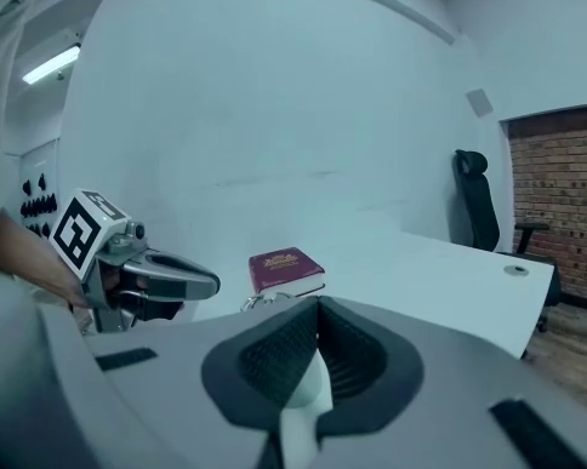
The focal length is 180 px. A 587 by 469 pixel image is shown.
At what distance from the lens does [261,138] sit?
0.570m

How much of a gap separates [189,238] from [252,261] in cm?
22.9

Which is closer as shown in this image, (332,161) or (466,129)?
(332,161)

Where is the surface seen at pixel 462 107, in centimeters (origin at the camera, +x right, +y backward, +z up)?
(119.8, -78.2, 88.3)

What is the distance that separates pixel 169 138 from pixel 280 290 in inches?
23.01

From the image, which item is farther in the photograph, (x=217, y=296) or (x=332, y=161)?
(x=332, y=161)

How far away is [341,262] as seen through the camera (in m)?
0.579

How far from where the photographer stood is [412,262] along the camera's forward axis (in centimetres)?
48.5

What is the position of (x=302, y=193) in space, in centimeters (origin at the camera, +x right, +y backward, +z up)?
(3.1, -63.9, 14.6)

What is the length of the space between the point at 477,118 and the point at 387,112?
1.090 meters

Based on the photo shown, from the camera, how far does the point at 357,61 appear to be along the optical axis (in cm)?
57.5

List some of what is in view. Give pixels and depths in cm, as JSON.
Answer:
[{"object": "book", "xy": [285, 267], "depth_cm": 49.2}]

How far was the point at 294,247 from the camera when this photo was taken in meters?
0.639

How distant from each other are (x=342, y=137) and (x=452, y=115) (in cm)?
92.8

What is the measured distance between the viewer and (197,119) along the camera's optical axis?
51.1 cm

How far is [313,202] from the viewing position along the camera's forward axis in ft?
2.149

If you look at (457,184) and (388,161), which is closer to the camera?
(388,161)

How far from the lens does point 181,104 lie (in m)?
0.487
